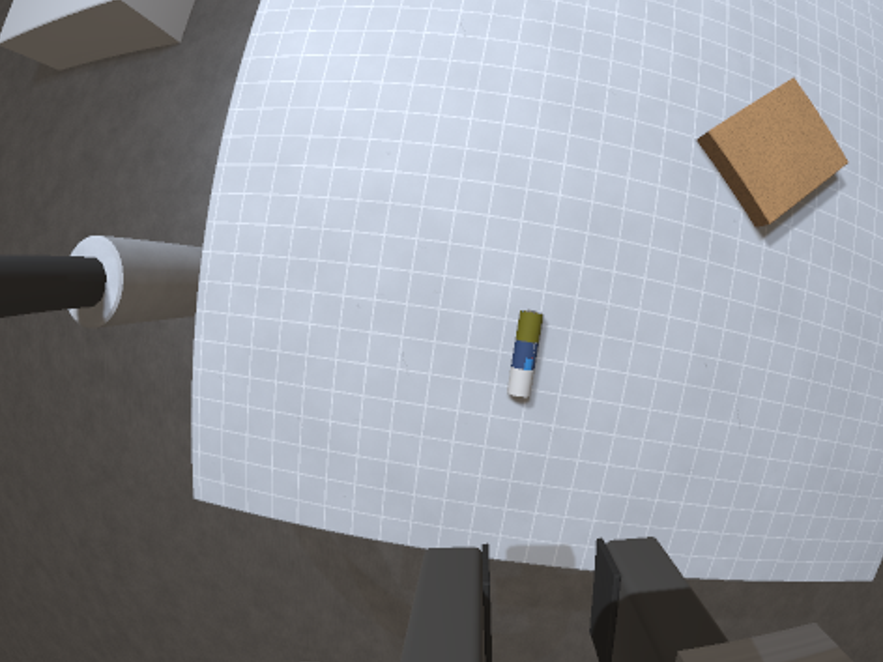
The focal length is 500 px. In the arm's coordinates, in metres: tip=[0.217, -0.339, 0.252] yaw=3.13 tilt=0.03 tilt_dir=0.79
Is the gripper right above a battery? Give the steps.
Battery: at (524, 352)
Going straight down, the gripper lands at: (503, 367)
Gap right in the picture ≈ 0.016 m
Gap up in the picture ≈ 0.013 m
Picture right, in the arm's axes = (cos(yaw), sin(yaw)) = (cos(3.13), sin(3.13)) = (-1.000, 0.012)
Picture up, in the arm's axes = (-sin(yaw), cos(yaw)) = (-0.012, -1.000)
Move = gap right × picture right + gap up × picture up = 0.016 × (-1.000, 0.012) + 0.013 × (-0.012, -1.000) = (-0.016, -0.013) m
New position = tip + move = (0.217, -0.339) + (-0.016, -0.013) = (0.201, -0.352) m
Distance to move = √((-0.016)² + (-0.013)²) = 0.021 m
Lined up (within 0.02 m)? 0.021 ≥ 0.02, so no
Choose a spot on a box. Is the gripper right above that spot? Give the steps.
Box: at (773, 152)
Going straight down, the gripper lands at: (503, 367)
Gap right in the picture ≈ 0.228 m
Gap up in the picture ≈ 0.182 m
Picture right, in the arm's axes = (cos(yaw), sin(yaw)) = (cos(3.13), sin(3.13)) = (-1.000, 0.012)
Picture up, in the arm's axes = (-sin(yaw), cos(yaw)) = (-0.012, -1.000)
Move = gap right × picture right + gap up × picture up = 0.228 × (-1.000, 0.012) + 0.182 × (-0.012, -1.000) = (-0.230, -0.179) m
New position = tip + move = (0.217, -0.339) + (-0.230, -0.179) = (-0.013, -0.518) m
Distance to move = √((-0.230)² + (-0.179)²) = 0.291 m
Lined up (within 0.02 m)? 0.291 ≥ 0.02, so no
